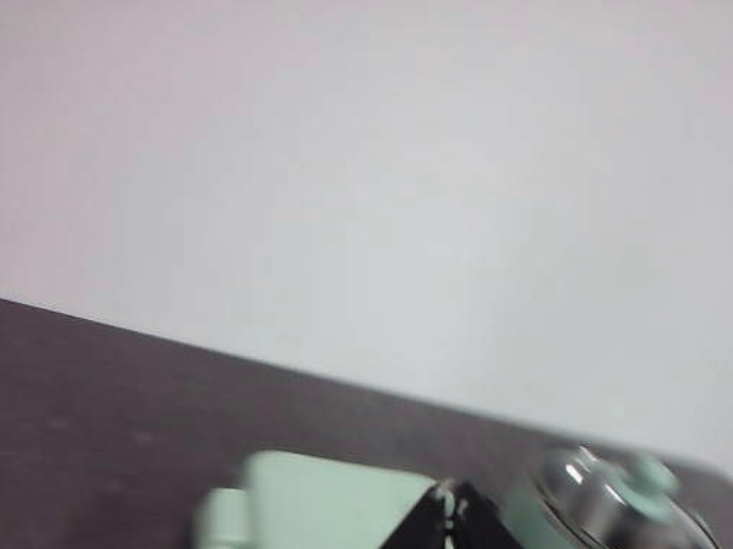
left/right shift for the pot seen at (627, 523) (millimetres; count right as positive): 132
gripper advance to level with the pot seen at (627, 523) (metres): 0.310
